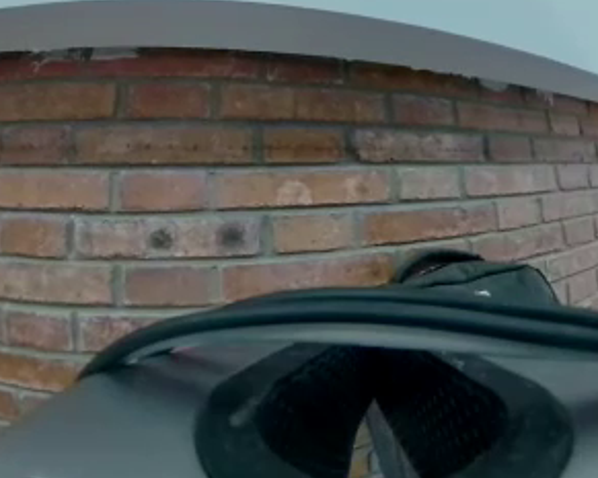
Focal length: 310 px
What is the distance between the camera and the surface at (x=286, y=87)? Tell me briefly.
In this image, the depth of the surface at (x=286, y=87) is roughly 0.386 meters.
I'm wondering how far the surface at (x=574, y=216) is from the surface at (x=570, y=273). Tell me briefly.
The distance separating the surface at (x=570, y=273) and the surface at (x=574, y=216) is roughly 0.119 meters.
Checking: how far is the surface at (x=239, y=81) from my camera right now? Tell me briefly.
From the viewpoint of this photo, the surface at (x=239, y=81) is 0.377 meters away.
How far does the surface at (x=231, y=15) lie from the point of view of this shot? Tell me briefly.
Relative to the camera, the surface at (x=231, y=15) sits at a depth of 0.260 meters.
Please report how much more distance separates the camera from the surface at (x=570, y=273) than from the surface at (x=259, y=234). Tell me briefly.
The range offset of the surface at (x=570, y=273) beyond the surface at (x=259, y=234) is 0.085 meters.
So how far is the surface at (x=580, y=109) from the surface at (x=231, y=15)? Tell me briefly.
The estimated distance from the surface at (x=231, y=15) to the surface at (x=580, y=109) is 0.734 meters.
